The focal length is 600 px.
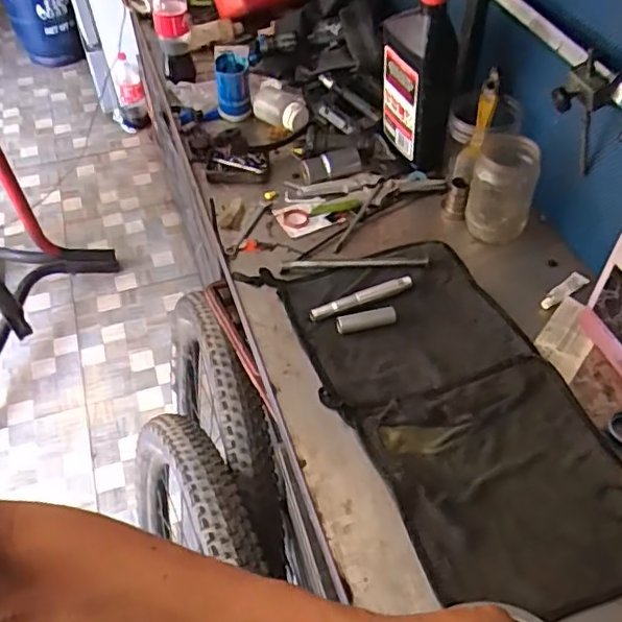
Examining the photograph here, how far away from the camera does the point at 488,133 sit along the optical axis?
0.75m

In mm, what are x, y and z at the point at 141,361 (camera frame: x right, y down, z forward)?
(-470, 140, 1671)

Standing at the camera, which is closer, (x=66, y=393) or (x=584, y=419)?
(x=584, y=419)

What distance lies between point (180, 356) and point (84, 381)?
52.3cm

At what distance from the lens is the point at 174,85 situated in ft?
3.12

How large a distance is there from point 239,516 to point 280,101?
59.8 cm

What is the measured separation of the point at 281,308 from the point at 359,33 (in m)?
0.48

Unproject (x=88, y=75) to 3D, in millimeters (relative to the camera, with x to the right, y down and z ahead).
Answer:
(-904, -955, 2448)

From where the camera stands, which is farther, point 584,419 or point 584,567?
point 584,419

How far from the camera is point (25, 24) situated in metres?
2.39

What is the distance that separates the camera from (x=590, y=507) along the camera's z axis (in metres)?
0.54

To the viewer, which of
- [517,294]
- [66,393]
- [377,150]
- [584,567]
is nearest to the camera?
[584,567]

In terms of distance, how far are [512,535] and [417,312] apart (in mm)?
258

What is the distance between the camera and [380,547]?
524 mm

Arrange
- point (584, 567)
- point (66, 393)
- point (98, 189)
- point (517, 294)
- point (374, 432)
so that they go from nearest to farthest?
point (584, 567), point (374, 432), point (517, 294), point (66, 393), point (98, 189)

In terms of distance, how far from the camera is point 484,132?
757 mm

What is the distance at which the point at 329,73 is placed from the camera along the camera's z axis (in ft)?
3.07

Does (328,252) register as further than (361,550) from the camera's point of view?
Yes

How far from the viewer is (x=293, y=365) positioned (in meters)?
0.65

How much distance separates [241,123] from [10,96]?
6.329ft

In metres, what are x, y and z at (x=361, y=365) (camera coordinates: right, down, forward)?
(0.054, 0.059, 0.649)

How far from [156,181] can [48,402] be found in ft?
2.92

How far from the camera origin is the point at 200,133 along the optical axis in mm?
896
